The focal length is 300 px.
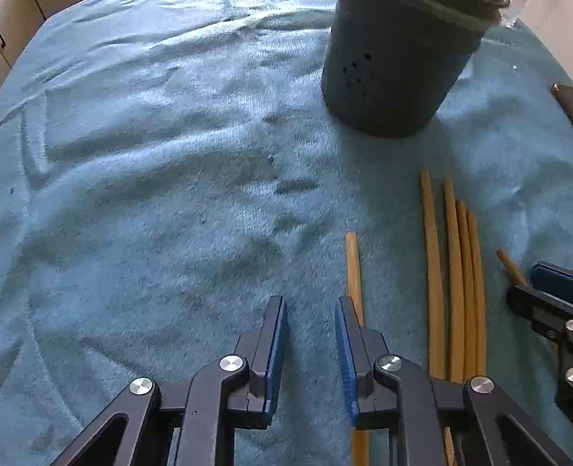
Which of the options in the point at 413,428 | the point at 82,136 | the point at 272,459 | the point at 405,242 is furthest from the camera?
the point at 82,136

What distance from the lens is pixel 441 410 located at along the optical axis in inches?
2.45

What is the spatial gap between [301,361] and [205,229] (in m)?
0.076

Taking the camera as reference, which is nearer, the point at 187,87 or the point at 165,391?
the point at 165,391

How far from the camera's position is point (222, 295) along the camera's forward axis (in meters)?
0.133

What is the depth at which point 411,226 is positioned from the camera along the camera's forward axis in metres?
0.145

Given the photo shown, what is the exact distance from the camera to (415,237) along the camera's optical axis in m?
0.143

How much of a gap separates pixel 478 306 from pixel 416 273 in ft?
0.129

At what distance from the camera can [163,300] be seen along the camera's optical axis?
0.131 metres

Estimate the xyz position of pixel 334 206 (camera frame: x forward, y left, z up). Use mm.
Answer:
(148, -24, 13)

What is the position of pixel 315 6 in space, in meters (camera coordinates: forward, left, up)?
(0.216, -0.021, 0.207)

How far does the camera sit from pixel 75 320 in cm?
12.4

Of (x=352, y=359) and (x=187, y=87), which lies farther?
(x=187, y=87)

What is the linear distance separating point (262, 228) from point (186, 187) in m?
0.047

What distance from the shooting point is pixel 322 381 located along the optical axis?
0.394 feet

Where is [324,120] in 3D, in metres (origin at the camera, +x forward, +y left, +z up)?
(0.167, -0.022, 0.066)

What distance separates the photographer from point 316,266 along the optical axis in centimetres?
13.8

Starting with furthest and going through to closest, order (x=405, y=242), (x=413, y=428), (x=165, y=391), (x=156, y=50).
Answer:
(x=156, y=50)
(x=405, y=242)
(x=165, y=391)
(x=413, y=428)

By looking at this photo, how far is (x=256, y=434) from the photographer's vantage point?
4.37 inches

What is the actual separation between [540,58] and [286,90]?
1.127 ft

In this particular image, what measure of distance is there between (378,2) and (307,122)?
0.277ft

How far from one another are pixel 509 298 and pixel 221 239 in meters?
0.156

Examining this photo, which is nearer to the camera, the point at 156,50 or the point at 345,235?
the point at 345,235
